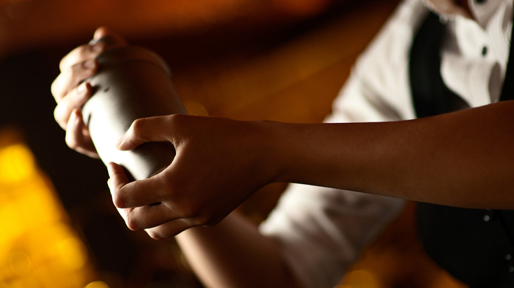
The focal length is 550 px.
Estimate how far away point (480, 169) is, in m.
0.487
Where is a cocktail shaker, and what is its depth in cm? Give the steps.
Location: (130, 102)
Opposite edges: (127, 46), (134, 179)
Size in pixels = √((134 - 127)² + (179 - 46)²) = 133 px
Real size ≈ 13.5 cm
Depth = focal length × real size / size in pixels = 550 × 13.5 / 133 = 55.8 cm
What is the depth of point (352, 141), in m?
0.510
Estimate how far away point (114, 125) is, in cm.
54.8
